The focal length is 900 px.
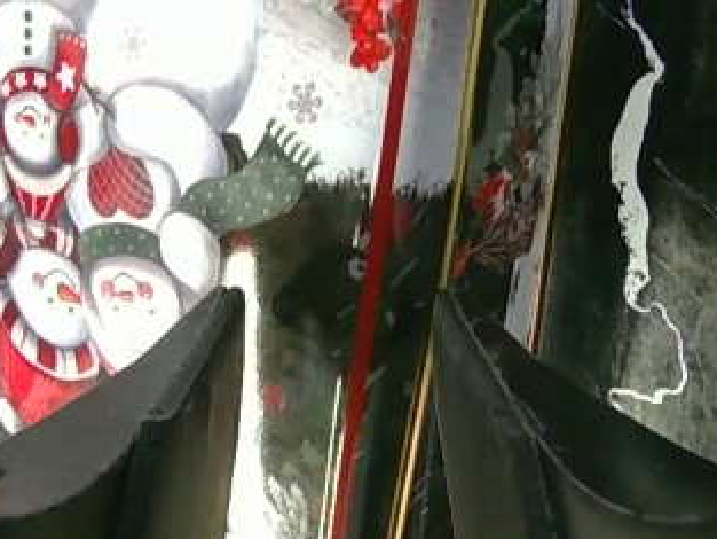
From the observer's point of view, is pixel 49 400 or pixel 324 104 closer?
pixel 324 104

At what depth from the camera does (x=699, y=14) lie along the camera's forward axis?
0.534 feet

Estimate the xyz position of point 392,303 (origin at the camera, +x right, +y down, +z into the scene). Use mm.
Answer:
(5, 5, 144)

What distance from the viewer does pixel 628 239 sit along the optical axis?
18.4cm

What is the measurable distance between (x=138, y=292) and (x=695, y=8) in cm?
11.8

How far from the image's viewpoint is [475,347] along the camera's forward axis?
115 millimetres

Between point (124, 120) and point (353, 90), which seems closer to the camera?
point (353, 90)

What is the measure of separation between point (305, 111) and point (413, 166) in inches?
0.80

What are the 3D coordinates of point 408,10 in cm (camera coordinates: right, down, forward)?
(0.7, -3.8, 13.0)

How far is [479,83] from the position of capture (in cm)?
14.2

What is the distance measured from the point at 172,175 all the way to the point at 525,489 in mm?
105

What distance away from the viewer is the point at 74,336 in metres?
0.189

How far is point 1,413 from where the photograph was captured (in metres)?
0.212

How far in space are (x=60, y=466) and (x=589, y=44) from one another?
0.136 meters

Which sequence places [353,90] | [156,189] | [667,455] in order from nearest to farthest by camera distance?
[667,455]
[353,90]
[156,189]

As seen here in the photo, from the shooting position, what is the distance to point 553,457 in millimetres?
82

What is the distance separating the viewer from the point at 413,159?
13.7 centimetres

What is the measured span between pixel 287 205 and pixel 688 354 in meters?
0.090

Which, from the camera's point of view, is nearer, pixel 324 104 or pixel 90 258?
pixel 324 104

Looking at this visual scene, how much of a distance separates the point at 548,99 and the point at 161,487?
11.0cm

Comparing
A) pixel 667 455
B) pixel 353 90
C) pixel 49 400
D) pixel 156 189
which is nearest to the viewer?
pixel 667 455

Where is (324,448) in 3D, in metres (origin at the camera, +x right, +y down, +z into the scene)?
(-0.006, 0.030, 0.153)

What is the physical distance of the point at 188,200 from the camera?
16.2 centimetres
